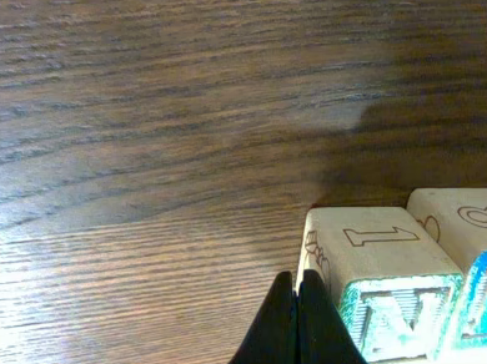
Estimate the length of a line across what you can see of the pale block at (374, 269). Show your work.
True size ≈ 4.4 cm
Edge pixels: (323, 208), (439, 345)
Apparent size = √((439 − 323)² + (345 − 208)²) = 180 px
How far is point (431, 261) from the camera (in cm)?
9.4
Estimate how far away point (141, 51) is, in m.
0.087
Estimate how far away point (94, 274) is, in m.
0.104
